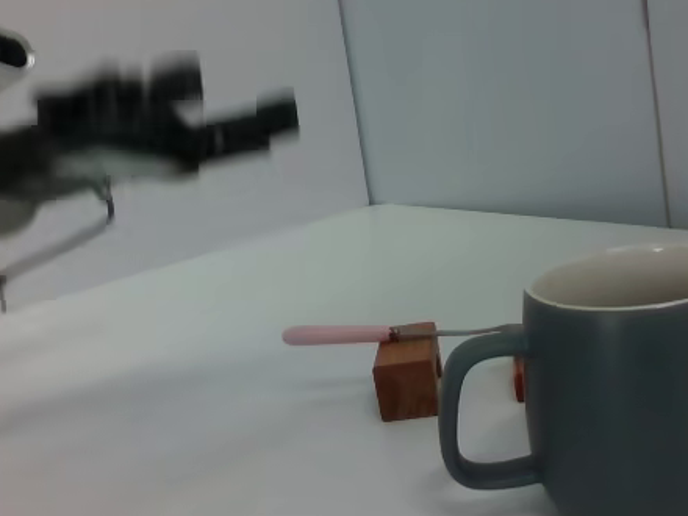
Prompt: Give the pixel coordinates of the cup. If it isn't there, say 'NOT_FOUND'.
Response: (662, 390)

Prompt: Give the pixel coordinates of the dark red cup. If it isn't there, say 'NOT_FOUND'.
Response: NOT_FOUND

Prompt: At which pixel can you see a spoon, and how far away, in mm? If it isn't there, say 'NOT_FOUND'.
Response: (380, 333), 500 mm

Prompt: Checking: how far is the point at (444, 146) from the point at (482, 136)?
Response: around 55 mm

